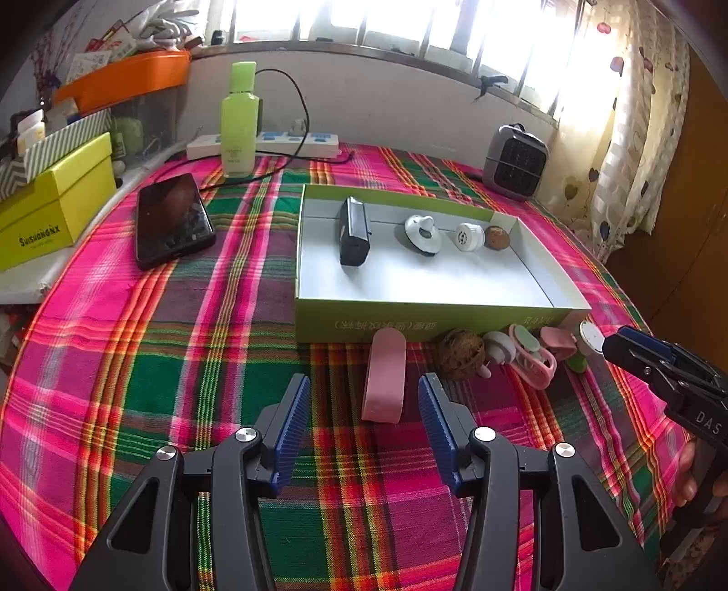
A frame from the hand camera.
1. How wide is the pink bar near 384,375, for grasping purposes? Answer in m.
0.018 metres
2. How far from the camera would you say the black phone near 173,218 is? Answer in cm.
20.8 centimetres
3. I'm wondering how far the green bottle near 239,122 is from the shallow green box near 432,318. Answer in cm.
31.0 centimetres
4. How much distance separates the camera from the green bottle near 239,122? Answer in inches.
10.0 inches
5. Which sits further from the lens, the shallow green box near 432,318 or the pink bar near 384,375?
The shallow green box
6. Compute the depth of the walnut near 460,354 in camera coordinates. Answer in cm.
14.6 centimetres
